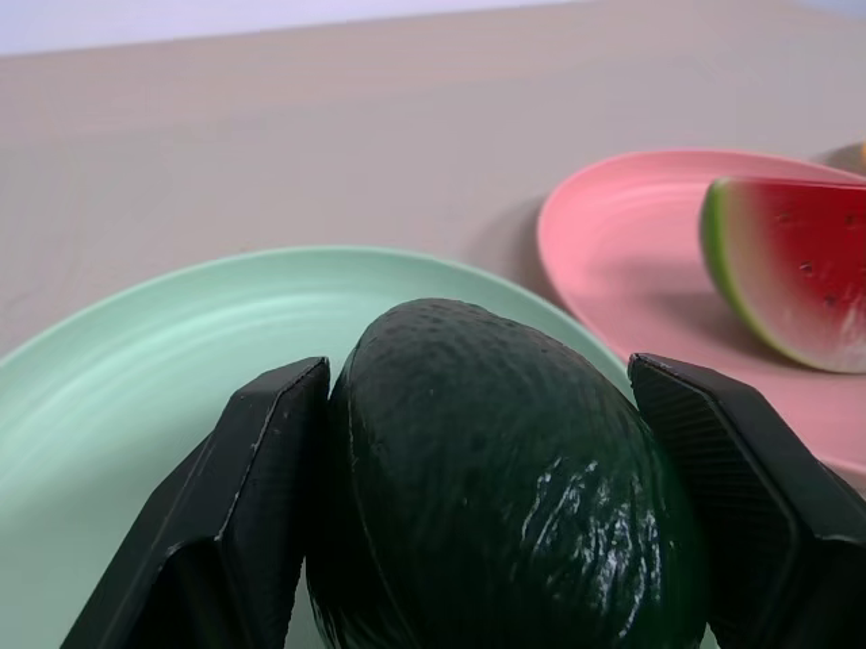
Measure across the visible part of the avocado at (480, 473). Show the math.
Physical span ≈ 5.1 cm
Edges: (317, 473), (675, 473)
Span in the image = 675 − 317 = 358 px
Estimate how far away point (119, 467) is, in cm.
14.9
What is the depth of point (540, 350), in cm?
8.6
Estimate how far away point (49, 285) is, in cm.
20.7
